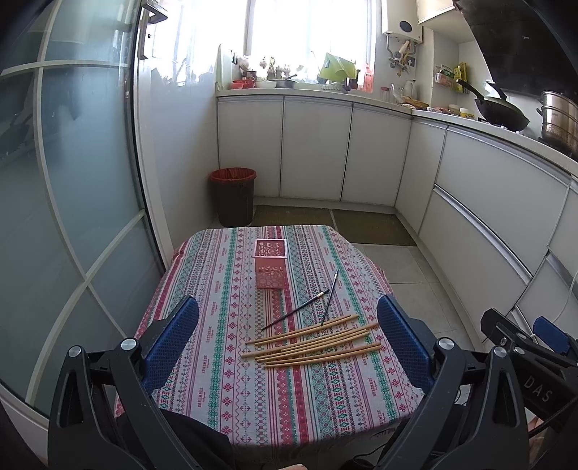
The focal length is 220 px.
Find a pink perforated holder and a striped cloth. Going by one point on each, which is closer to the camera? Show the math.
Pink perforated holder: pixel (267, 273), depth ≈ 51.6 cm
Striped cloth: pixel (270, 411), depth ≈ 28.9 cm
Compare the depths: 28.9 < 51.6
Closer: striped cloth
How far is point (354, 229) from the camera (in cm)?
132.2
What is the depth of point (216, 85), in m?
1.040
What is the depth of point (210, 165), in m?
1.186
